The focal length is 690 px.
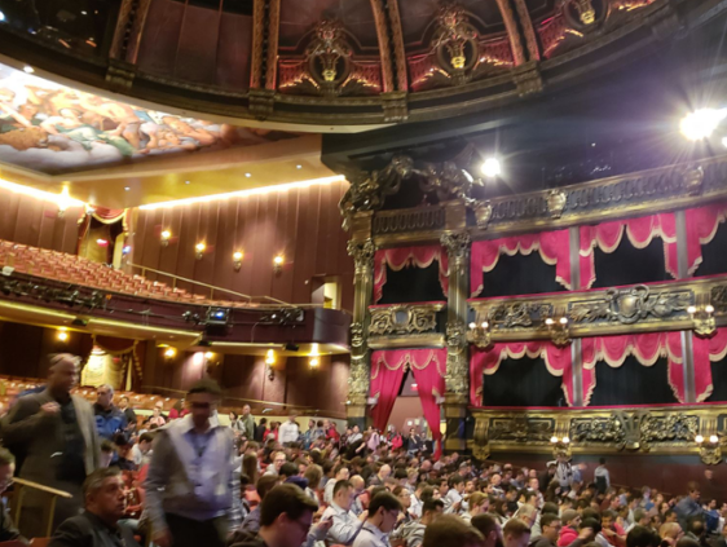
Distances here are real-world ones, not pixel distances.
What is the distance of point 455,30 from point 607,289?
6843mm

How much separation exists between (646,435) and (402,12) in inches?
434

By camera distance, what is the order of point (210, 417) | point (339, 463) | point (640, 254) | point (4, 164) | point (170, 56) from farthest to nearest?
point (4, 164) > point (170, 56) > point (640, 254) > point (339, 463) > point (210, 417)

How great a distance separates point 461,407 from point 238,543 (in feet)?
42.4

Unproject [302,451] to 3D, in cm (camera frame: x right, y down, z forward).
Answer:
(-112, 328, 1267)

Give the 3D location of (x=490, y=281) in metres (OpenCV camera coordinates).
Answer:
(2.94, 0.18, 15.92)

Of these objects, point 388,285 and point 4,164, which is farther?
point 4,164

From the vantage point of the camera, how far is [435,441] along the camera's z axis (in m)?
15.5

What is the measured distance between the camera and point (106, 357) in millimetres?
21552

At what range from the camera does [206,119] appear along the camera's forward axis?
17351mm

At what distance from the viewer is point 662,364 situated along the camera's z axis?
44.9 feet

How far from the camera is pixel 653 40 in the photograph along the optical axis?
1296 cm

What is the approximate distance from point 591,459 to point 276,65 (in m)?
11.7

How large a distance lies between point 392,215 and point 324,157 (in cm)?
248

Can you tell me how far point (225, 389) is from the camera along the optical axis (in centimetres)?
2079

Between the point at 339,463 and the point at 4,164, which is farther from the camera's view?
the point at 4,164

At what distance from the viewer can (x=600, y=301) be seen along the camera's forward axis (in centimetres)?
1442

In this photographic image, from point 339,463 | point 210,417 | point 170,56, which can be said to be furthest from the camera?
point 170,56

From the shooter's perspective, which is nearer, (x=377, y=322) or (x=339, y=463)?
(x=339, y=463)

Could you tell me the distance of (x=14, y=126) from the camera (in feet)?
60.5

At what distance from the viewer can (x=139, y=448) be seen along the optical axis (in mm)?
8766

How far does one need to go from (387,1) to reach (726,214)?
354 inches

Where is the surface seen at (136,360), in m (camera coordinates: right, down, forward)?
(-7.02, 2.69, 21.53)
